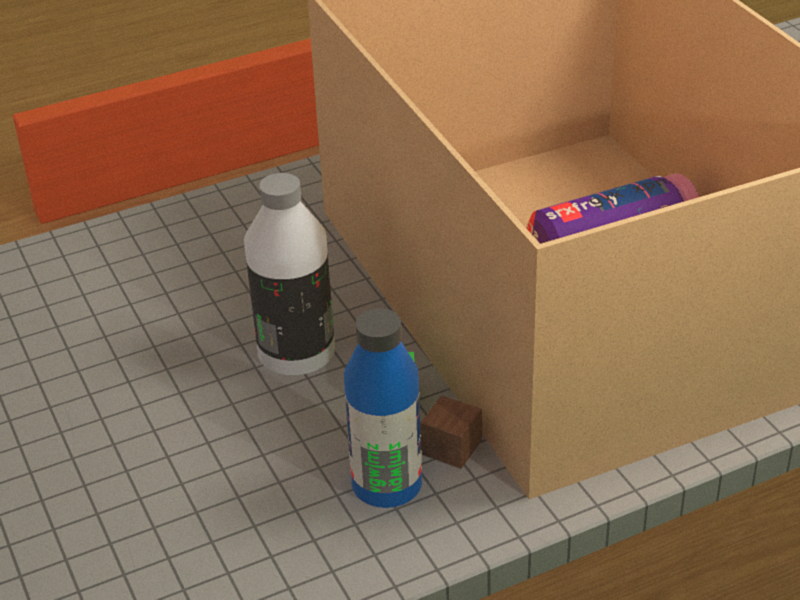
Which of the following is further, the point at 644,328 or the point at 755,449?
the point at 755,449

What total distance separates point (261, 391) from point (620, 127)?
18.42 inches

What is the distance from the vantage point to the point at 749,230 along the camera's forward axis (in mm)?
948

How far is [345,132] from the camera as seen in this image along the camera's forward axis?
1178 millimetres

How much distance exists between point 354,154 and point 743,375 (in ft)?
1.189

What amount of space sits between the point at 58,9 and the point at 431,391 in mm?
2626

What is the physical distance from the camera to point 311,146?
292.5cm

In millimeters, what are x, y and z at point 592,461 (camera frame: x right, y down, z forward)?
(138, 115, 1019)

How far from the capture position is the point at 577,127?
136.7 cm

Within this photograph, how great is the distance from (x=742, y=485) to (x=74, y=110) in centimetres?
187.2

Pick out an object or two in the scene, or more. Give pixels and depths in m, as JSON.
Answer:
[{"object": "bottle", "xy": [289, 281], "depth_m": 1.071}]

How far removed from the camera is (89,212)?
277.2 cm

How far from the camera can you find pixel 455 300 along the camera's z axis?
1.042 meters

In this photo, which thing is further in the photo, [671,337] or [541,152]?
[541,152]

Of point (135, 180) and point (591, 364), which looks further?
point (135, 180)

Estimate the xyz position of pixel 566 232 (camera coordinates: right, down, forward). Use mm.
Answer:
(136, -55, 1169)

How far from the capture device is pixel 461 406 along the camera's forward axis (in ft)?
3.424

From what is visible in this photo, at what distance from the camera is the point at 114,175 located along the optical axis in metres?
2.754
